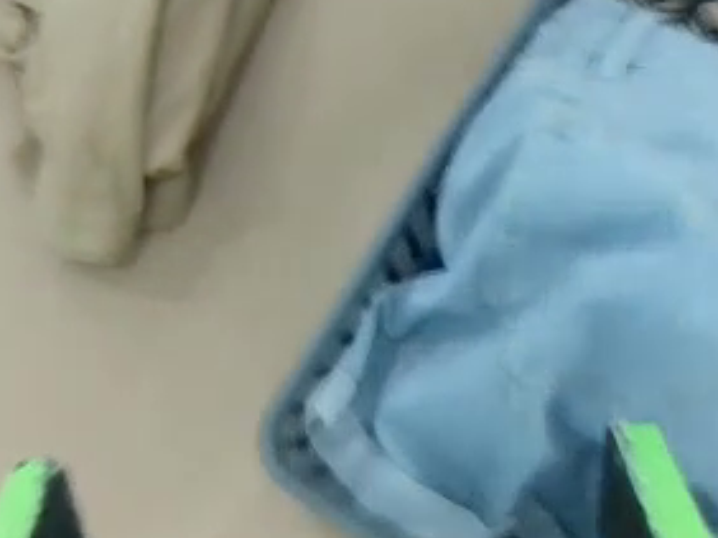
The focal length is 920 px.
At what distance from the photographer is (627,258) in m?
0.329

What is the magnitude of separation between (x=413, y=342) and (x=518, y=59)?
132 millimetres

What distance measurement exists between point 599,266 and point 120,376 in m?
0.290

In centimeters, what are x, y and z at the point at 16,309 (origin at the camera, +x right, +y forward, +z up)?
(-20.3, 52.3, -2.5)

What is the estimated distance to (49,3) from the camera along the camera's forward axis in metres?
0.497

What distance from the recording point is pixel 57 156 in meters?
0.483

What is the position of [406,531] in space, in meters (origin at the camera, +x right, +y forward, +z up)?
(0.020, 0.392, -0.114)

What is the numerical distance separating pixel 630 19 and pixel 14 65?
13.97 inches

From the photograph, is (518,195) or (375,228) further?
(375,228)

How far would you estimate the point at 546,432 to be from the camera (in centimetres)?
36.8

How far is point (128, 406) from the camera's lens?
0.506 metres

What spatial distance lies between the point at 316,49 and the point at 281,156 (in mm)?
68

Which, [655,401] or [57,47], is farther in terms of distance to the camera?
[57,47]

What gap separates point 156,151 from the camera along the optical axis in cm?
47.9

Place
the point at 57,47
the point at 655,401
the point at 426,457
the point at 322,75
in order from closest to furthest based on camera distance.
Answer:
the point at 655,401
the point at 426,457
the point at 57,47
the point at 322,75

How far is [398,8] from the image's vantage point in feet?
1.738

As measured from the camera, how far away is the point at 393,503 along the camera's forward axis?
38.9 cm

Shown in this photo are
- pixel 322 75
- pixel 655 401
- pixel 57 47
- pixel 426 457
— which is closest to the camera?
pixel 655 401

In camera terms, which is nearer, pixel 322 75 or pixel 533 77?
pixel 533 77

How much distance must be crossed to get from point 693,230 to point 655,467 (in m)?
0.217

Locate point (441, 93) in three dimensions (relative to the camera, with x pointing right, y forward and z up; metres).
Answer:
(0.047, 0.517, 0.099)

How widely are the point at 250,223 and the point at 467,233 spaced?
175mm

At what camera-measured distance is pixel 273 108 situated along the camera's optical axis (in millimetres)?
527
